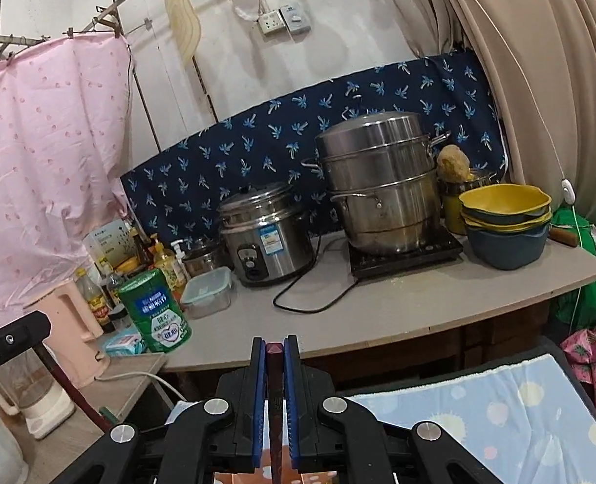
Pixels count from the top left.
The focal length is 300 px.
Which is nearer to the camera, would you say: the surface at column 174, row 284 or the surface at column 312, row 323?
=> The surface at column 312, row 323, I think.
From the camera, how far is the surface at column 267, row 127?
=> The camera is 97.8 centimeters from the surface at column 267, row 127.
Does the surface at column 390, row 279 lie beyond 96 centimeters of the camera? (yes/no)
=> No
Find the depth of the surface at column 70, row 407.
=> Approximately 42.8 centimeters.
